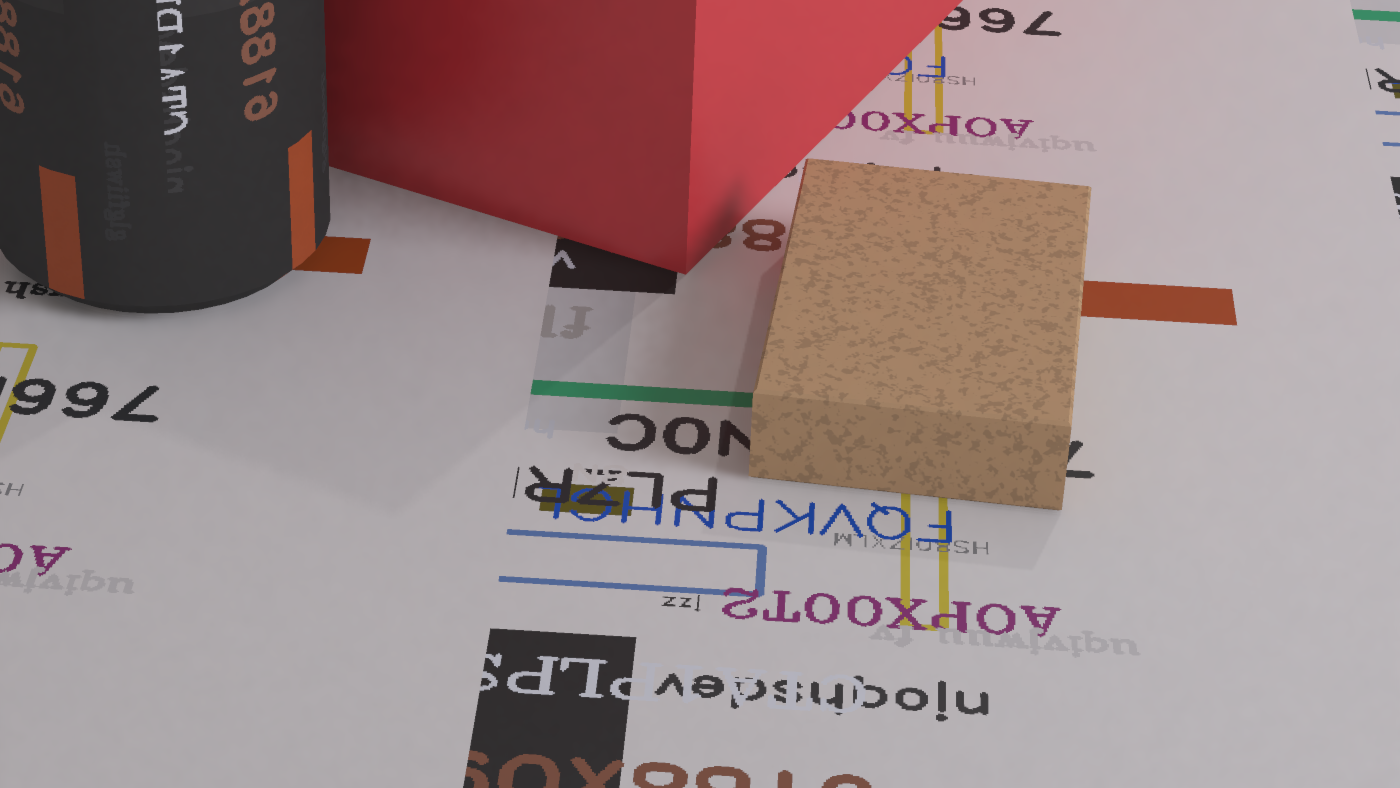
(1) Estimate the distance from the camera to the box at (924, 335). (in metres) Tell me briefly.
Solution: Maybe 0.819m.
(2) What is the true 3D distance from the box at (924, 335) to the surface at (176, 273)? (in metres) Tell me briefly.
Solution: Around 0.189m, point to point.
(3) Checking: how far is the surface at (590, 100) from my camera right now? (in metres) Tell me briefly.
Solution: Around 0.872m.
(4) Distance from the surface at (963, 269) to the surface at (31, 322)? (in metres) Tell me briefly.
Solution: Looks like 0.236m.
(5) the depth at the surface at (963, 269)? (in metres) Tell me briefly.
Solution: Roughly 0.845m.
